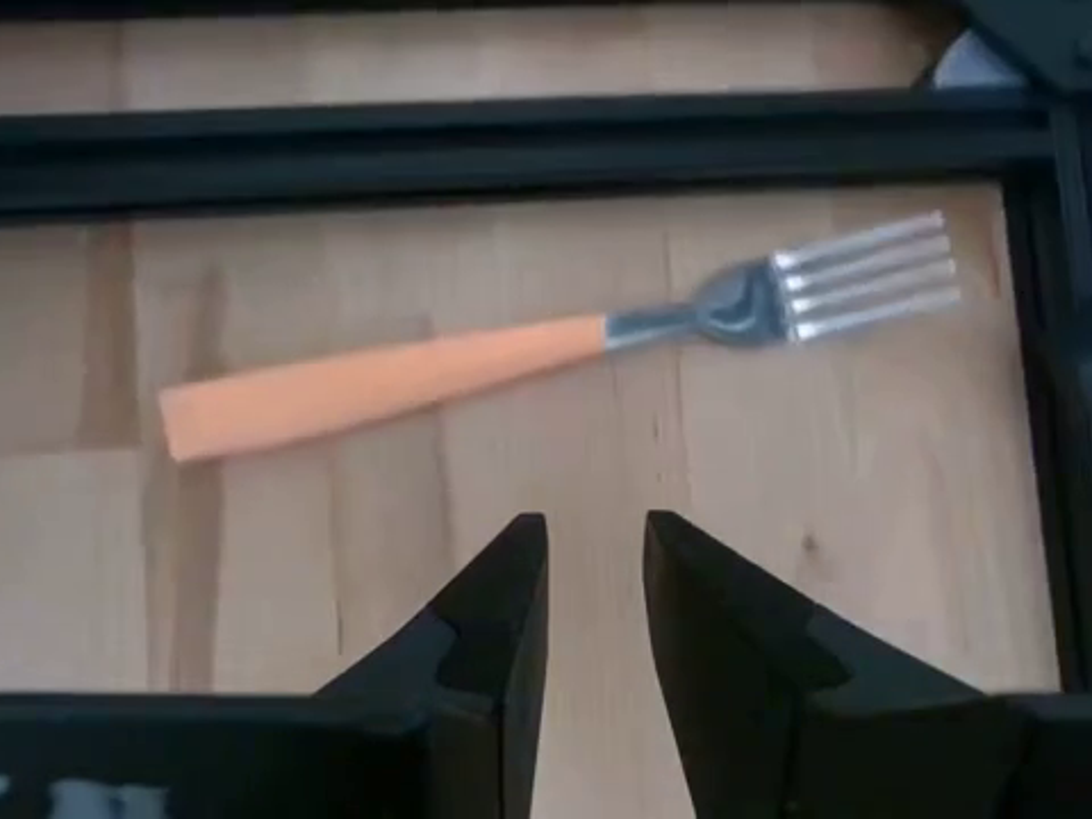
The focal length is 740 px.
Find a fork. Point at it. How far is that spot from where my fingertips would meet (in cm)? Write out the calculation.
Where the fingertips would meet: at (584, 544), depth: about 11.0 cm
Fork: at (824, 287), depth: about 20.0 cm
Forward = object depth - fingertip depth = 20.0 - 11.0 = 9.0 cm
Right of the fingertips: about 7.4 cm
Down from the fingertips: about -5.4 cm
Total distance = sqrt(forward^2 + right^2 + down^2) = sqrt(9.0^2 + 7.4^2 + (-5.4)^2) = 12.8 cm
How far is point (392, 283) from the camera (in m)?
0.196
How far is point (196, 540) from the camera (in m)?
0.188
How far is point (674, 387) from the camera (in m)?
0.199
